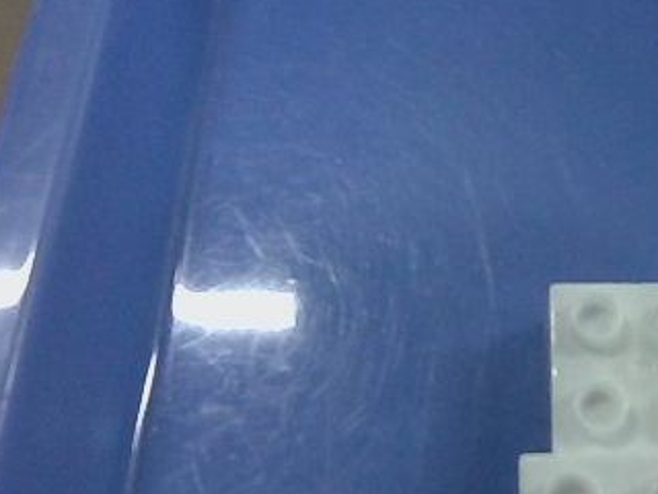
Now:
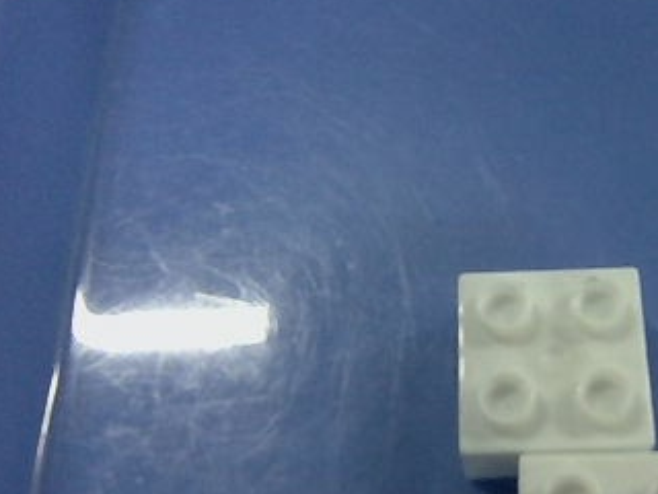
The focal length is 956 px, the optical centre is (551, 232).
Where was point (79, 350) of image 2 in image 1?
[177, 328]
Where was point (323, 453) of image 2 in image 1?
[410, 441]
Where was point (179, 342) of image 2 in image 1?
[273, 326]
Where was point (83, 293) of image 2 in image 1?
[182, 272]
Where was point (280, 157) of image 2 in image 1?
[372, 153]
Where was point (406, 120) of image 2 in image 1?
[493, 123]
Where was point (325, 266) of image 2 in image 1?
[414, 261]
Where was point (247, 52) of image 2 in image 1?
[342, 49]
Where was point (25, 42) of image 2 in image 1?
[135, 28]
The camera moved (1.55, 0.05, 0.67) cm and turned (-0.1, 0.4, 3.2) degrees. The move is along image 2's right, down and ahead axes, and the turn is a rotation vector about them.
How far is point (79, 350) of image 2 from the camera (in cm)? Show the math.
In image 1: (177, 328)
Lens distortion: small
Corrected for the turn = (177, 328) rotated by (0.1, -0.4, -3.2) degrees = (175, 348)
Disparity in x = 175 − 79 = 96 px
Pixels from centre = 175 − 551 = -376 px
Depth = (focal length × move right − pixels from centre × move ahead) / disparity = (956 × 1.55 − (-376) × 0.67) / 96 = (1481.8 − (-251.92)) / 96 = 1733.72 / 96 = 18.1 cm
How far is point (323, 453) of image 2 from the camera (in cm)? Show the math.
In image 1: (410, 441)
Lens distortion: small
Corrected for the turn = (410, 441) rotated by (0.1, -0.4, -3.2) degrees = (415, 447)
Disparity in x = 415 − 323 = 92 px
Pixels from centre = 415 − 551 = -136 px
Depth = (focal length × move right − pixels from centre × move ahead) / disparity = (956 × 1.55 − (-136) × 0.67) / 92 = (1481.8 − (-91.12)) / 92 = 1572.92 / 92 = 17.1 cm
